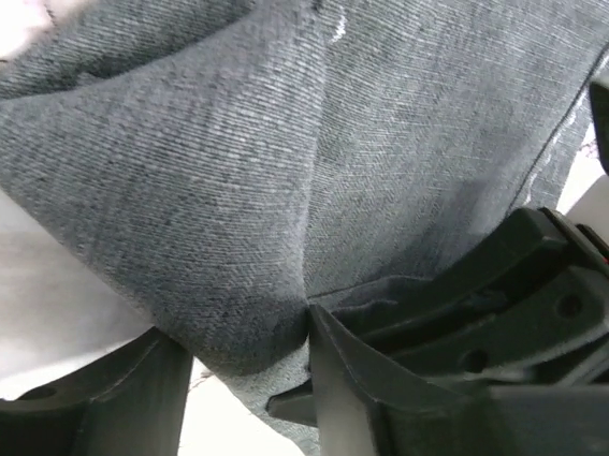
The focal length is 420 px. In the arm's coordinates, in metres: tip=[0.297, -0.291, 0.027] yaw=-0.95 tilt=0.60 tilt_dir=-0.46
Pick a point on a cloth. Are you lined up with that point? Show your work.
Cloth: pixel (247, 161)
Where the gripper would land if lowered straight down: (250, 315)
Gap right in the image ~ -0.006 m
Gap up in the image ~ 0.062 m
Image right, in the arm's axes = (cos(yaw), sin(yaw)) = (cos(-0.95), sin(-0.95)) = (0.582, -0.813)
Image up, in the arm's axes = (-sin(yaw), cos(yaw)) = (0.813, 0.582)
Move = gap right * image right + gap up * image up = -0.006 * (0.582, -0.813) + 0.062 * (0.813, 0.582) = (0.047, 0.041) m
Target = tip + move = (0.297, -0.291) + (0.047, 0.041) = (0.344, -0.250) m
Length of the move = sqrt(0.047**2 + 0.041**2) = 0.062 m
Lined up (within 0.02 m)? 0.062 >= 0.02, so no
